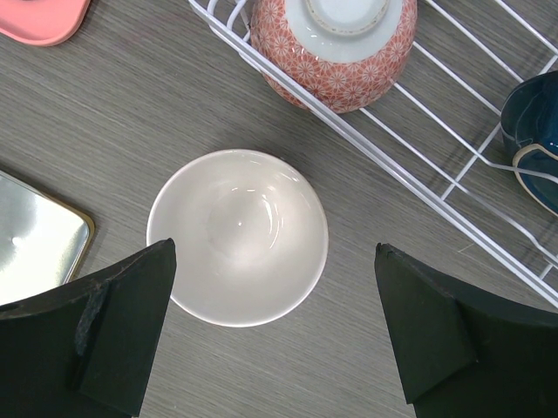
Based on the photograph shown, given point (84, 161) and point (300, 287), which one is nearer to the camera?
point (300, 287)

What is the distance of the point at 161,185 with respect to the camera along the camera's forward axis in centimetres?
27.4

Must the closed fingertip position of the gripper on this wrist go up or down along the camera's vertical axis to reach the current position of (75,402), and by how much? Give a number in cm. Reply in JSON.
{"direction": "down", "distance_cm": 2.8}

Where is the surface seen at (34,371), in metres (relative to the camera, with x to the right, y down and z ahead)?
(-0.047, 0.031, 0.065)

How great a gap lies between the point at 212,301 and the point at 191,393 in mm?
124

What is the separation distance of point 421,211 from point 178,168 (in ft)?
0.667

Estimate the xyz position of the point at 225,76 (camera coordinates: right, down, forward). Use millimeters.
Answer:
(-43, -103, 264)

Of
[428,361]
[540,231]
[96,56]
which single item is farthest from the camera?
[540,231]

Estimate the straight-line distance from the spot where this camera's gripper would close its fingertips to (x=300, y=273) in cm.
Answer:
9.3

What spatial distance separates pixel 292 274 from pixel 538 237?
0.221 metres

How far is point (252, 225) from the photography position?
10.67 inches

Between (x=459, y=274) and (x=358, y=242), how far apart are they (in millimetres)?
94

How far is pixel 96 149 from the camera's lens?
268 millimetres

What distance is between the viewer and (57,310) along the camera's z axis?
0.237 feet

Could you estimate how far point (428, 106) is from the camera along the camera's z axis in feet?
0.894

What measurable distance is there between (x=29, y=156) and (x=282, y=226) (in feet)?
0.678

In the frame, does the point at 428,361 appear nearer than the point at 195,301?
Yes

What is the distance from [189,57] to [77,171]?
127mm

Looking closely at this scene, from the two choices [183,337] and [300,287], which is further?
[183,337]

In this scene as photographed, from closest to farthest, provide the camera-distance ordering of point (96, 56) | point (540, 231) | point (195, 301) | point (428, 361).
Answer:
point (428, 361), point (195, 301), point (96, 56), point (540, 231)

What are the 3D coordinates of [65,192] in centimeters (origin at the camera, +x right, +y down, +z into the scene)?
(-17.2, -1.3, 27.1)

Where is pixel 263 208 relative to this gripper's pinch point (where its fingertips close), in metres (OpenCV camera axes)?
(-0.010, -0.018, 0.119)

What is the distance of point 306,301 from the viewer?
29.2 cm

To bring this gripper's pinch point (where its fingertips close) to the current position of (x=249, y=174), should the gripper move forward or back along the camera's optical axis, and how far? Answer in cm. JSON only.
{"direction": "forward", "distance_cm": 9.7}

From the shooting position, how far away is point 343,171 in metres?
0.278

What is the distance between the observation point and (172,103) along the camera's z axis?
26.5cm

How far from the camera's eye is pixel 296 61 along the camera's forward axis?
0.687 ft
